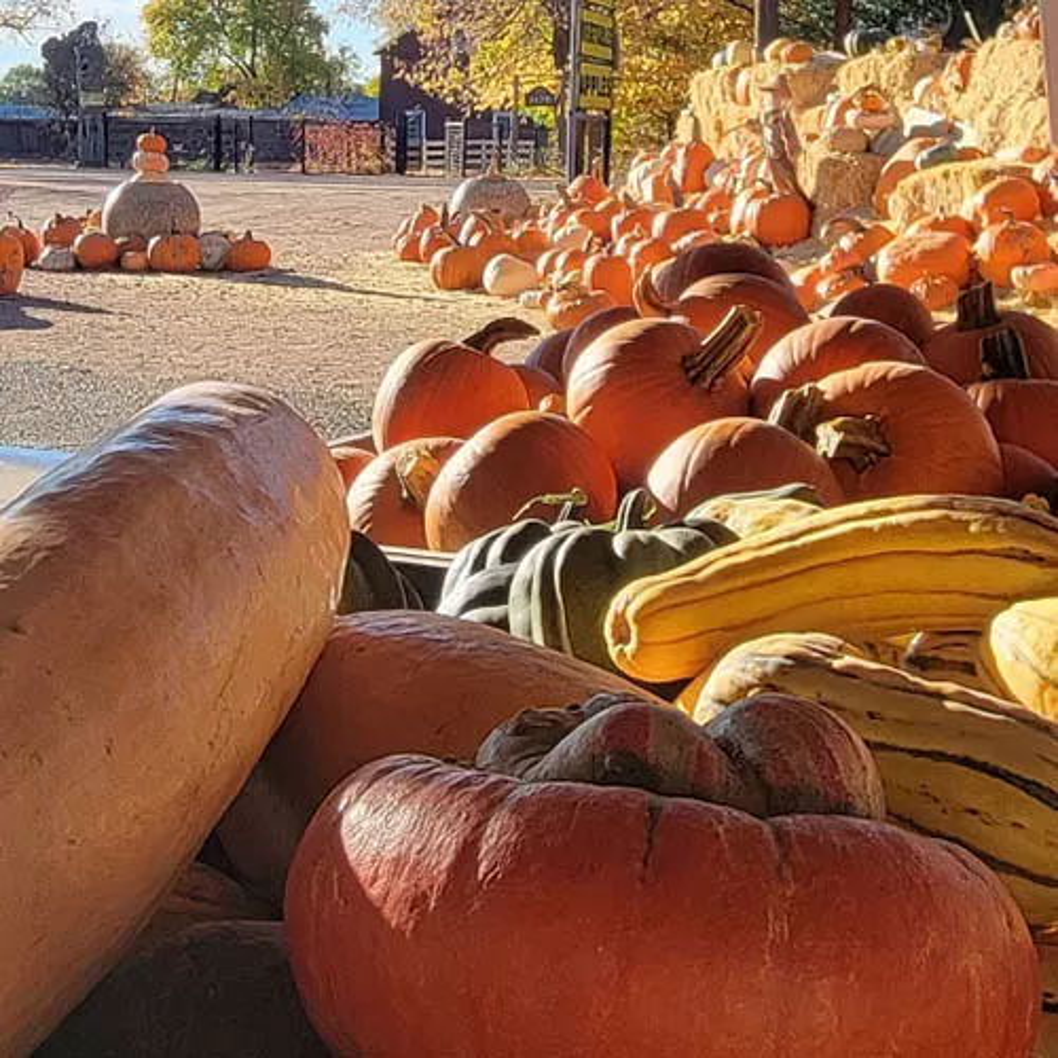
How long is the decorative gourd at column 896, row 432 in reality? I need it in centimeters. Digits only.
20.8
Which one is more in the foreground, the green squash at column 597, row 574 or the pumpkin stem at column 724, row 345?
green squash
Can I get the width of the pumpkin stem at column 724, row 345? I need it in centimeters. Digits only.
3.8
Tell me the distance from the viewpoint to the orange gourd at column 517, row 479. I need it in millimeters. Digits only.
2147
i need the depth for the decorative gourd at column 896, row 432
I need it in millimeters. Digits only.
2225
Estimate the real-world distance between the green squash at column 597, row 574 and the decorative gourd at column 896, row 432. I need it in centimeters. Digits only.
62.7
